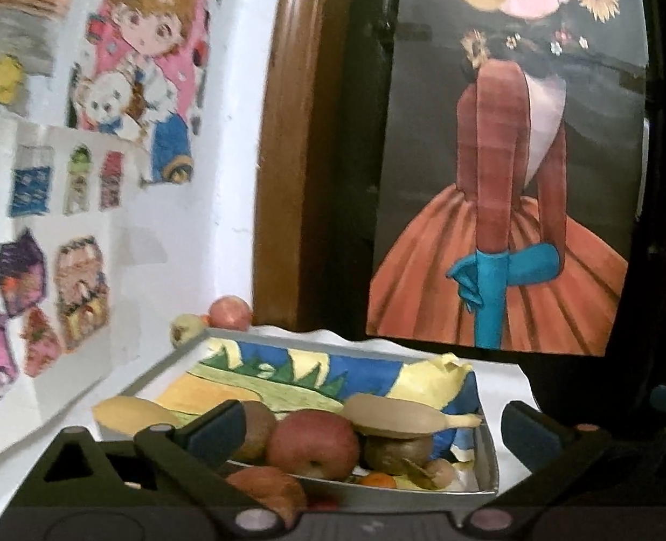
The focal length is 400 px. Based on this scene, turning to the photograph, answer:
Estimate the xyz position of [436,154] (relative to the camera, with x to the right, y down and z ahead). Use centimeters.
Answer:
(20.5, -23.7, 76.7)

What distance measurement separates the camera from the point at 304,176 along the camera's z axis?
609 millimetres

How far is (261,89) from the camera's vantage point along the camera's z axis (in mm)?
590

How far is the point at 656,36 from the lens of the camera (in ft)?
2.009

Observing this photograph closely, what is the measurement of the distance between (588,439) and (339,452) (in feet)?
0.707

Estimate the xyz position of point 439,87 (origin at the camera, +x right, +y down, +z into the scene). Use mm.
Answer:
(208, -379, 737)

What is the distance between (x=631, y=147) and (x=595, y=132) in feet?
0.347

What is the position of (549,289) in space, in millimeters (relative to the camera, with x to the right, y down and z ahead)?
(473, 34, 783)

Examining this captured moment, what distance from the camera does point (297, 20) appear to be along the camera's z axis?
0.550 meters

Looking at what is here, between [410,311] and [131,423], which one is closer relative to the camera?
[131,423]

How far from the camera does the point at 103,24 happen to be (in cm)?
29.7

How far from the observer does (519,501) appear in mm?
56

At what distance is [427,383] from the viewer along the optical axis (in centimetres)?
46.9

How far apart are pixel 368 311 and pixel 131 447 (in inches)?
30.89

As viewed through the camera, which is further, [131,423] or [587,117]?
[587,117]

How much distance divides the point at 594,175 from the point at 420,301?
0.487 metres

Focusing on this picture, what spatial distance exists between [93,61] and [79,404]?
13.51 inches

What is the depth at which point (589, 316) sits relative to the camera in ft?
2.564

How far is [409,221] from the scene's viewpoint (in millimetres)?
803

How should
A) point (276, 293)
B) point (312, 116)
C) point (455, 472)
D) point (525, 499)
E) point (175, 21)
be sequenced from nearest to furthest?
point (525, 499)
point (455, 472)
point (175, 21)
point (312, 116)
point (276, 293)

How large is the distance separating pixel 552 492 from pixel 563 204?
2.757 feet

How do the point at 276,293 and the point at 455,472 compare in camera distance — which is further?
the point at 276,293

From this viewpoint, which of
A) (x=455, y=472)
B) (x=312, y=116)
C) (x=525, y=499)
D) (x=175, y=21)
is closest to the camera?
(x=525, y=499)
